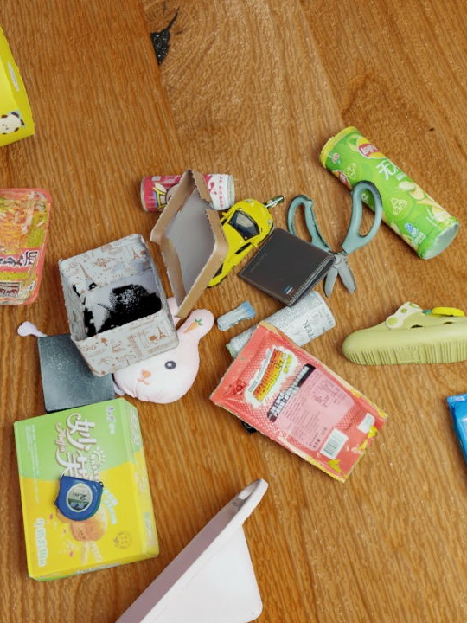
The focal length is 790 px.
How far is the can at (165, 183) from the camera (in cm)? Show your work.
Opposite edges: (140, 193), (234, 192)
True size ≈ 14.0 cm
Size in the image = √((234 − 140)² + (193 − 192)²) = 94 px
Depth = focal length × true size ÷ size in the image = 790 × 14.0 ÷ 94 = 117.7 cm
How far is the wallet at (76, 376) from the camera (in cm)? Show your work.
Opposite edges: (65, 333), (79, 406)
True size ≈ 10.4 cm
Size in the image = √((79 − 65)² + (406 − 333)²) = 74 px
Depth = focal length × true size ÷ size in the image = 790 × 10.4 ÷ 74 = 111.0 cm
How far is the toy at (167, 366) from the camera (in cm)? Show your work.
Opposite edges: (117, 393), (214, 317)
True size ≈ 17.2 cm
Size in the image = √((214 − 117)² + (393 − 317)²) = 123 px
Depth = focal length × true size ÷ size in the image = 790 × 17.2 ÷ 123 = 110.5 cm
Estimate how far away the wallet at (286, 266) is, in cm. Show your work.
Opposite edges: (261, 245), (320, 280)
True size ≈ 9.7 cm
Size in the image = √((320 − 261)² + (280 − 245)²) = 69 px
Depth = focal length × true size ÷ size in the image = 790 × 9.7 ÷ 69 = 111.1 cm
